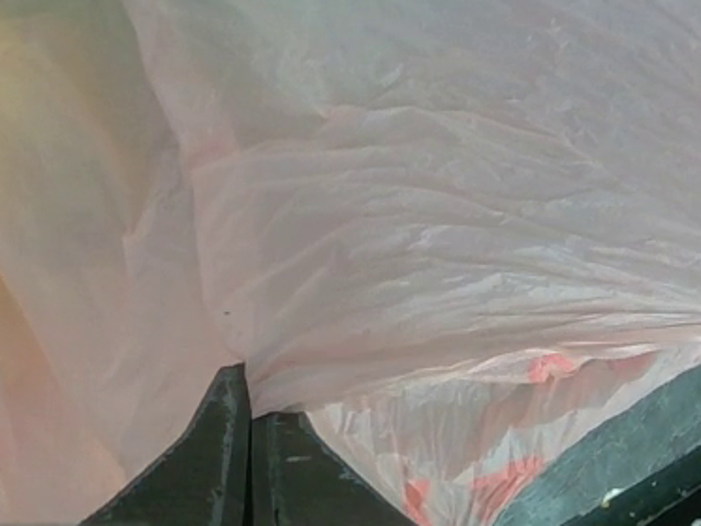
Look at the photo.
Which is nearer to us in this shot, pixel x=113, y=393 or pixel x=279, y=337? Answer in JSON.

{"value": "pixel x=279, y=337"}

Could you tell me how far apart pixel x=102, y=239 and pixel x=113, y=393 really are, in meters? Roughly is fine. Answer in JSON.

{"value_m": 0.05}

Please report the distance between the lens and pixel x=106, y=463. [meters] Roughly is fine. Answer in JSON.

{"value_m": 0.24}

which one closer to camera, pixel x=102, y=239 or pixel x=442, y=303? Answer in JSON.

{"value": "pixel x=442, y=303"}

